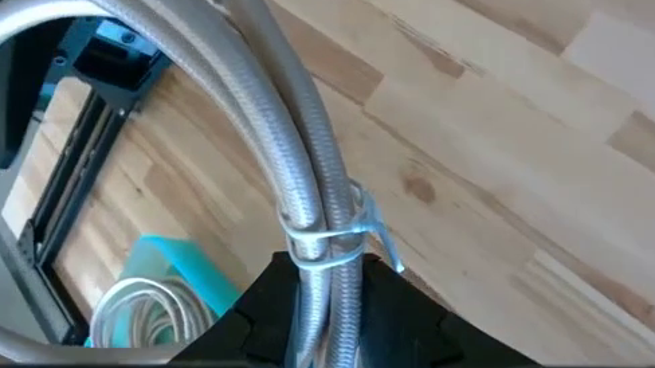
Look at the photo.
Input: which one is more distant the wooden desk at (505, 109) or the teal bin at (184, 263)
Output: The teal bin.
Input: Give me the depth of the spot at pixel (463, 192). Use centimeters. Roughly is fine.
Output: About 41 cm.
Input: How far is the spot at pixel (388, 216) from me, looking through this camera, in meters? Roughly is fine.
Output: About 0.44 m.
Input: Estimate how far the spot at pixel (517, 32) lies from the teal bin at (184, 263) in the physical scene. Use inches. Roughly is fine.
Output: About 16 in.
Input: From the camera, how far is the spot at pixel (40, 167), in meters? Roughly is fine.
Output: About 0.71 m.
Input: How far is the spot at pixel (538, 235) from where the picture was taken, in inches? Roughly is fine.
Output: About 15 in.
